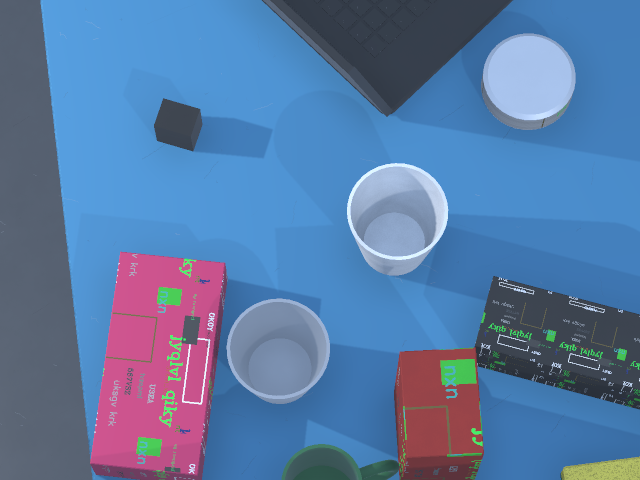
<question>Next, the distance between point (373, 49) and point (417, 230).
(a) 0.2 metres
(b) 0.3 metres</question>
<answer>a</answer>
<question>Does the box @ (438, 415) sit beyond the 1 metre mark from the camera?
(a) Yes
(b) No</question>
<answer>a</answer>
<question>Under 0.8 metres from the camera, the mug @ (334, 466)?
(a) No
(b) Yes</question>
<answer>a</answer>
